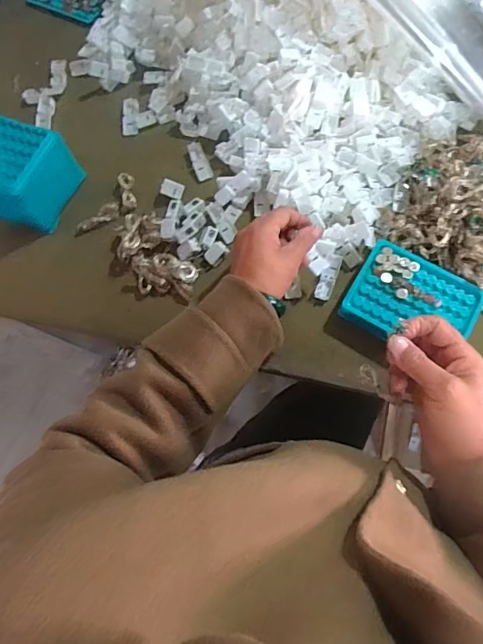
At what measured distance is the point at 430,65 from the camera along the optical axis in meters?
0.483

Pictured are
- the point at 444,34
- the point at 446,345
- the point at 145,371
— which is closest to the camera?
the point at 446,345

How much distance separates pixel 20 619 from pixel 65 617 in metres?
0.016

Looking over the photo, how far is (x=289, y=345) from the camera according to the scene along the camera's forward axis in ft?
1.621

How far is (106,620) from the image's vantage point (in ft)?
0.639

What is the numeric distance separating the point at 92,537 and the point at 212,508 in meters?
0.061

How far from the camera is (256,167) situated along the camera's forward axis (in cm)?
52.2

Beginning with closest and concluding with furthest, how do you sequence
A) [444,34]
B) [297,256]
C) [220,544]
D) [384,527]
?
1. [220,544]
2. [384,527]
3. [297,256]
4. [444,34]

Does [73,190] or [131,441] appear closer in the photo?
[131,441]

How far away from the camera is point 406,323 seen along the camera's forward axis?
0.368 m

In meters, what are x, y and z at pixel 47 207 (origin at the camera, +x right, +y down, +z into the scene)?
(-0.232, -0.143, 0.540)

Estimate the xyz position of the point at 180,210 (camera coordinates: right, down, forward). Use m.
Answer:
(-0.074, -0.142, 0.540)

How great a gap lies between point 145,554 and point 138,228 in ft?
1.247

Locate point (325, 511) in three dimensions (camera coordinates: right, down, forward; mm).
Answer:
(56, 119, 296)

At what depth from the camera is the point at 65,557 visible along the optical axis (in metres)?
0.208

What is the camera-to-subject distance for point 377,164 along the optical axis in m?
0.506

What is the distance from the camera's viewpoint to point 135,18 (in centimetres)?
59.7

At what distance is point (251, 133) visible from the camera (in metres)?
0.528

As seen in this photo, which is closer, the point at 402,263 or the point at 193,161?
the point at 402,263

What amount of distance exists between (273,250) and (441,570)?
288 mm

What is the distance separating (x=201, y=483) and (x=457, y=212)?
38.8cm

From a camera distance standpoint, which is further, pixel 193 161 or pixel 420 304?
pixel 193 161

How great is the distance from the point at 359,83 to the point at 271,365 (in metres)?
0.358
